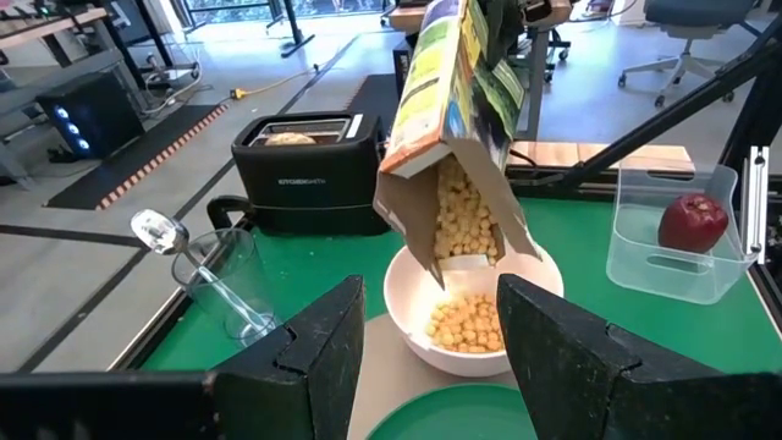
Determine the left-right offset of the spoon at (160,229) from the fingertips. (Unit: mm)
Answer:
left: 259 mm
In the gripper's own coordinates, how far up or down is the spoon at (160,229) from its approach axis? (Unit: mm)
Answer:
down: 92 mm
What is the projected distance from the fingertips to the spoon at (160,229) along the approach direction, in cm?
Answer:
29.2 cm
